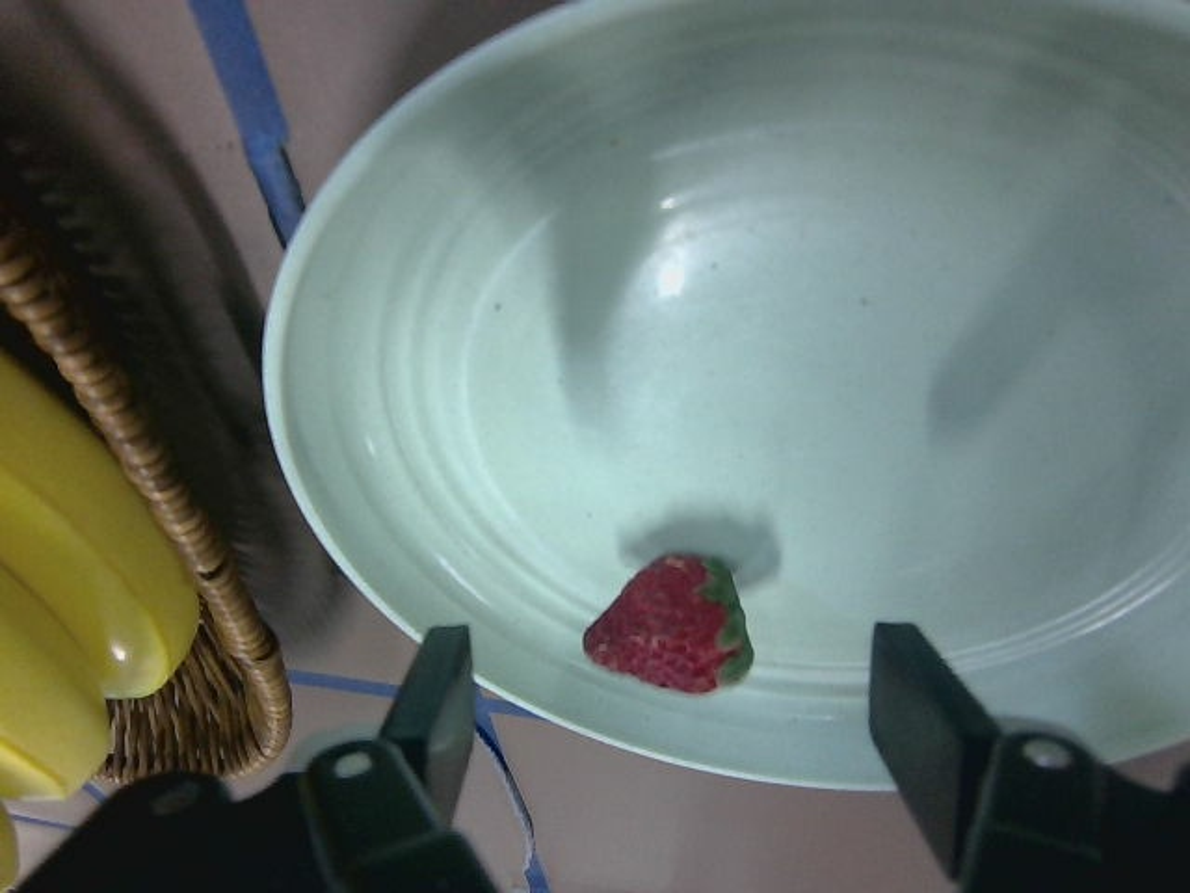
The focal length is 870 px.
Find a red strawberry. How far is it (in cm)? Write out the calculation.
Position in the image: (675, 633)
Edge pixels: (595, 623), (744, 623)
Span in the image = 744 − 595 = 149 px
Real span ≈ 3.4 cm
Distance from the camera = focal length × real span ÷ span in the image = 870 × 3.4 ÷ 149 = 19.9 cm
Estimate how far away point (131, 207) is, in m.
0.165
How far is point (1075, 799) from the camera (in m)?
0.095
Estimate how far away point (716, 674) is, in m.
0.192
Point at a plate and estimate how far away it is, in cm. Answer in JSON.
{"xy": [804, 289], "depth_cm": 14.2}
